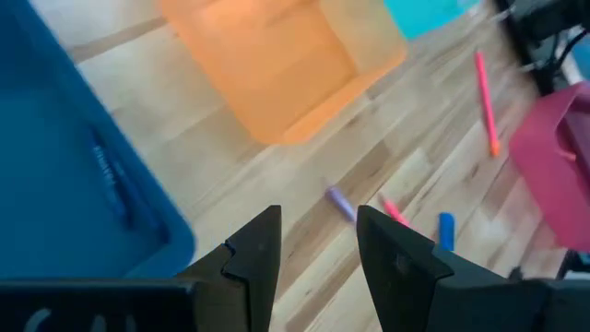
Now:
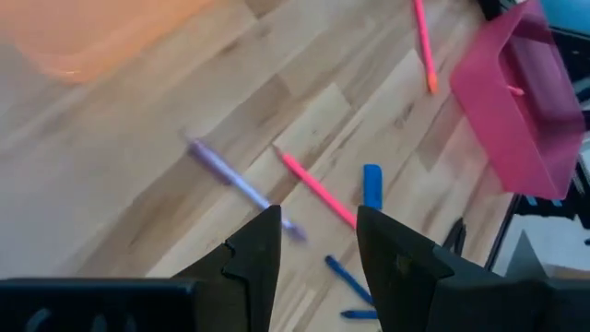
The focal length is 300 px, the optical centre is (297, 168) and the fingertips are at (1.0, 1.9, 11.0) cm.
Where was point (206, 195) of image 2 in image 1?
[334, 227]
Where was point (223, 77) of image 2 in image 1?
[348, 142]
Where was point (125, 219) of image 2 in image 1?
[286, 240]
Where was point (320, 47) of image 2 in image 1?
[411, 120]
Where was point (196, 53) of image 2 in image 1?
[333, 125]
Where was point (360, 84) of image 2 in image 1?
[439, 148]
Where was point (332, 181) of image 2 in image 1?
[417, 224]
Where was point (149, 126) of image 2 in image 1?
[304, 175]
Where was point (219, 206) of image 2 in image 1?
[342, 236]
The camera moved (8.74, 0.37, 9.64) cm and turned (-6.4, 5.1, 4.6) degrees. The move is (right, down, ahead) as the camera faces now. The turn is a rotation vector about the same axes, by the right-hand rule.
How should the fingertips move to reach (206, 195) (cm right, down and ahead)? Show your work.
Match in image 1: (334, 227)
Lens distortion: small
Without the rotation = (334, 227) rotated by (6.4, -5.1, -4.6) degrees = (310, 190)
Shift in x = 310 - 206 = 104 px
Pixels from centre = 310 - 297 = 13 px
Depth = (focal length * move right - pixels from centre * move ahead) / shift = (300 * 8.74 - 13 * 9.64) / 104 = (2622 - 125.32) / 104 = 2496.68 / 104 = 24.0 cm
Right of the camera = (x - centre x) * depth / focal length = (206 - 297) * 24.0 / 300 = -7.3 cm
Down from the camera = (y - centre y) * depth / focal length = (195 - 168) * 24.0 / 300 = 2.2 cm
From the fingertips = (right, down, depth) - fingertips = (-7.3, 2.2, 24.0) - (1.0, 1.9, 11.0) = (-8.3, 0.3, 13.0) cm
Between the fingers? no
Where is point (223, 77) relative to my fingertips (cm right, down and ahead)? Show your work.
Match in image 1: (348, 142)
Lens distortion: small
Without the rotation = (348, 142) rotated by (6.4, -5.1, -4.6) degrees = (318, 105)
Shift in x = 318 - 223 = 95 px
Pixels from centre = 318 - 297 = 21 px
Depth = (focal length * move right - pixels from centre * move ahead) / shift = (300 * 8.74 - 21 * 9.64) / 95 = (2622 - 202.44) / 95 = 2419.56 / 95 = 25.5 cm
Right of the camera: about -6.3 cm
Down from the camera: about -7.9 cm
From the fingertips = (right, down, depth) - fingertips = (-6.3, -7.9, 25.5) - (1.0, 1.9, 11.0) = (-7.3, -9.8, 14.5) cm
Between the fingers? no
